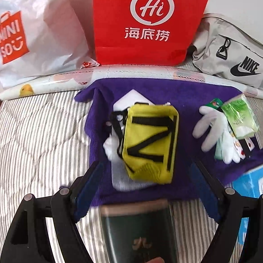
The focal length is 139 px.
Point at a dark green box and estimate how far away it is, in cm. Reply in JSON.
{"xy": [138, 234], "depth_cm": 11.5}
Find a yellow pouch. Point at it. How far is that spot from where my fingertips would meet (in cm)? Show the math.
Where the fingertips would meet: at (147, 162), depth ≈ 13.1 cm
Yellow pouch: at (149, 144), depth ≈ 17.9 cm
Forward = object depth - fingertip depth = 17.9 - 13.1 = 4.8 cm
Right of the fingertips ≈ 0.3 cm
Down from the fingertips ≈ -1.2 cm
Straight-line distance = sqrt(forward^2 + right^2 + down^2) = sqrt(4.8^2 + 0.3^2 + (-1.2)^2) = 5.0 cm
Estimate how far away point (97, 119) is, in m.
0.203
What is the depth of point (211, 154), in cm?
23.6
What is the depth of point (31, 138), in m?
0.194
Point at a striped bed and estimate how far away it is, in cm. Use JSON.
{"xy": [36, 136], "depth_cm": 19.8}
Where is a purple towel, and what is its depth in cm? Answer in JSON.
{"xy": [185, 92], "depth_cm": 28.3}
